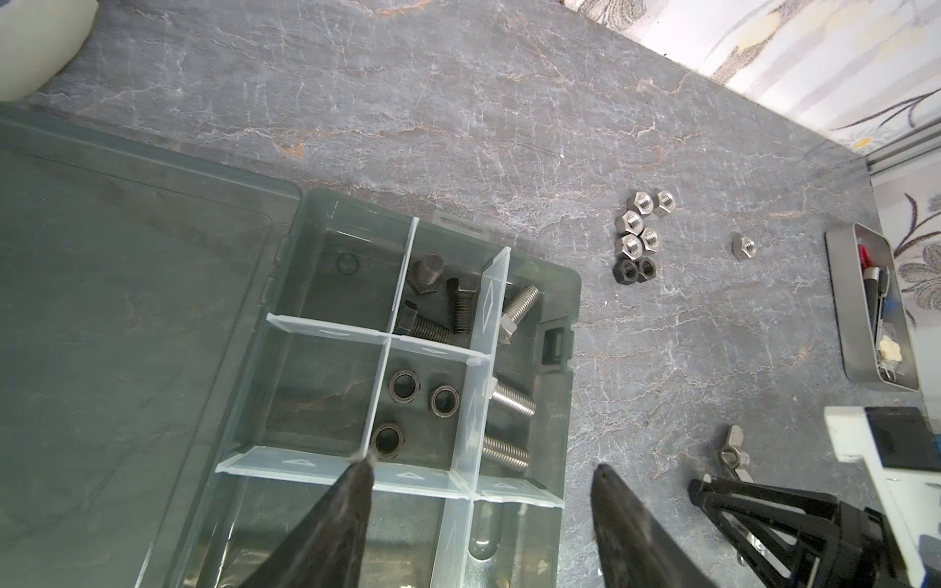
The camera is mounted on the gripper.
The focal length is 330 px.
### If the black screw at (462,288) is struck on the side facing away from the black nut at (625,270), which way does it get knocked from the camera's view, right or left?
right

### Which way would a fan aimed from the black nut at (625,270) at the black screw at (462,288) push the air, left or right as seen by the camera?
left

